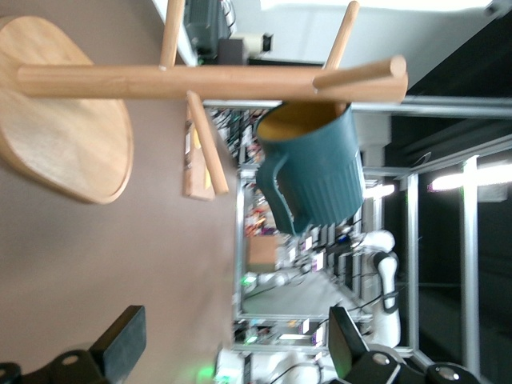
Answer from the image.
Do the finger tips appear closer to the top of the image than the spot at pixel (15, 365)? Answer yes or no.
Yes.
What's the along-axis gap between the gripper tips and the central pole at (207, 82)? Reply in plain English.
The remaining forward travel before the fingers are even with the central pole at (207, 82) is 0.067 m.
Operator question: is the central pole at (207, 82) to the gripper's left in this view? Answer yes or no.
Yes.
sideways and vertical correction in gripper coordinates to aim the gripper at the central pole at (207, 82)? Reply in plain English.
Aligning the claw with the central pole at (207, 82) in the tool frame takes 0.026 m to the left and 0.137 m up.
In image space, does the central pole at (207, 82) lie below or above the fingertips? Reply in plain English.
In the photo, the central pole at (207, 82) is above the fingertips.
